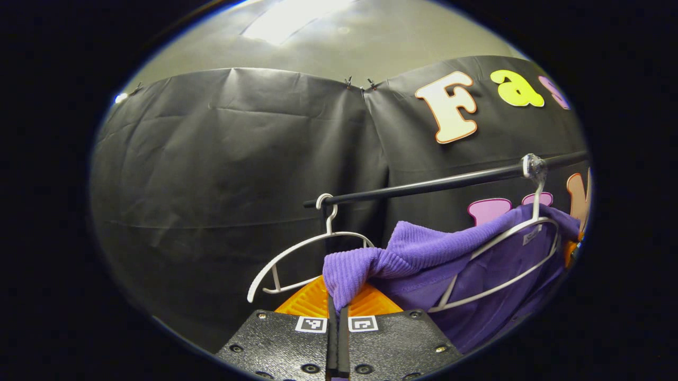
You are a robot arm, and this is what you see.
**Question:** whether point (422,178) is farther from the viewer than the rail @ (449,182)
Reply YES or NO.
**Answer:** YES

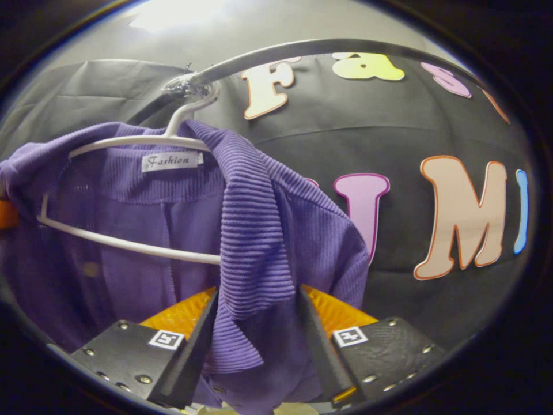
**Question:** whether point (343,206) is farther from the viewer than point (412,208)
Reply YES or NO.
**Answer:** YES

